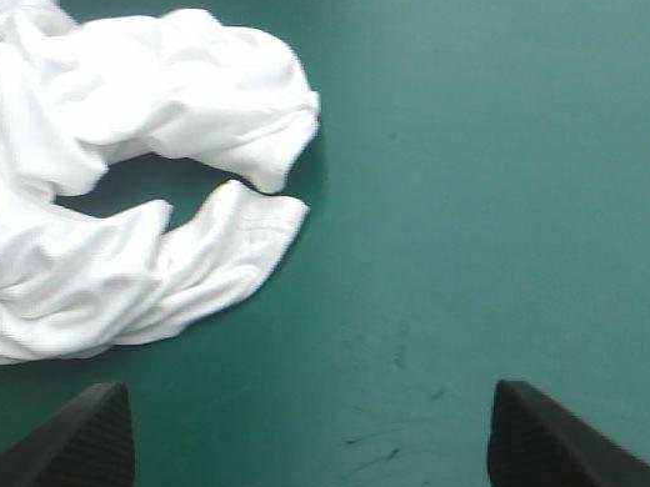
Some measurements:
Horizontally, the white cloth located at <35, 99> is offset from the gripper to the left.
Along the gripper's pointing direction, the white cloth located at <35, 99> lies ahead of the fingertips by 239 mm.
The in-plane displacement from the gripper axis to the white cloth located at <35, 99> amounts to 144 mm to the left and 38 mm up.
